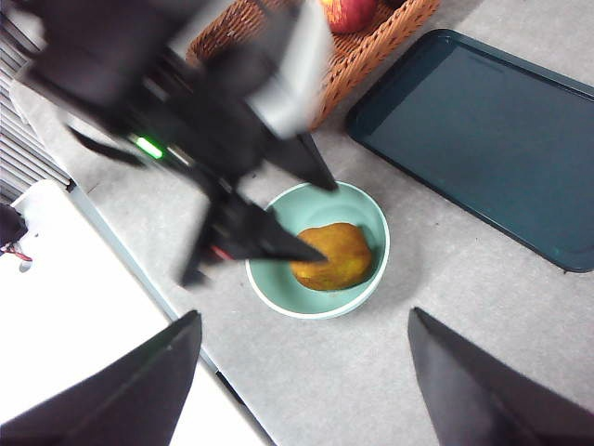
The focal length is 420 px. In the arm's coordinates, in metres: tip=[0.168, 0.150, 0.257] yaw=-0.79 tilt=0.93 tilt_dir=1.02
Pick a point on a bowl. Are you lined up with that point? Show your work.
Bowl: at (303, 206)
Where the gripper would land, going straight down: (397, 410)
Gap right in the picture ≈ -0.060 m
Gap up in the picture ≈ 0.164 m
Picture right, in the arm's axes = (cos(yaw), sin(yaw)) = (cos(-0.79), sin(-0.79)) = (0.704, -0.710)
Picture up, in the arm's axes = (-sin(yaw), cos(yaw)) = (0.710, 0.704)
Move = gap right × picture right + gap up × picture up = -0.060 × (0.704, -0.710) + 0.164 × (0.710, 0.704) = (0.074, 0.158) m
Target = tip + move = (0.168, 0.150) + (0.074, 0.158) = (0.242, 0.308) m
Distance to move = √(0.074² + 0.158²) = 0.174 m
Lined up (within 0.02 m)? 0.174 ≥ 0.02, so no
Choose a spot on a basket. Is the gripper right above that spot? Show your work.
Basket: at (359, 51)
Where the gripper would land, going straight down: (397, 410)
Gap right in the picture ≈ 0.004 m
Gap up in the picture ≈ 0.307 m
Picture right, in the arm's axes = (cos(yaw), sin(yaw)) = (cos(-0.79), sin(-0.79)) = (0.704, -0.710)
Picture up, in the arm's axes = (-sin(yaw), cos(yaw)) = (0.710, 0.704)
Move = gap right × picture right + gap up × picture up = 0.004 × (0.704, -0.710) + 0.307 × (0.710, 0.704) = (0.221, 0.213) m
Target = tip + move = (0.168, 0.150) + (0.221, 0.213) = (0.389, 0.363) m
Distance to move = √(0.221² + 0.213²) = 0.307 m
Lined up (within 0.02 m)? 0.307 ≥ 0.02, so no
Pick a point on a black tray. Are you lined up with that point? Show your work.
Black tray: at (489, 127)
Where the gripper would land, going straight down: (397, 410)
Gap right in the picture ≈ 0.112 m
Gap up in the picture ≈ 0.241 m
Picture right, in the arm's axes = (cos(yaw), sin(yaw)) = (cos(-0.79), sin(-0.79)) = (0.704, -0.710)
Picture up, in the arm's axes = (-sin(yaw), cos(yaw)) = (0.710, 0.704)
Move = gap right × picture right + gap up × picture up = 0.112 × (0.704, -0.710) + 0.241 × (0.710, 0.704) = (0.250, 0.090) m
Target = tip + move = (0.168, 0.150) + (0.250, 0.090) = (0.418, 0.240) m
Distance to move = √(0.250² + 0.090²) = 0.266 m
Lined up (within 0.02 m)? 0.266 ≥ 0.02, so no
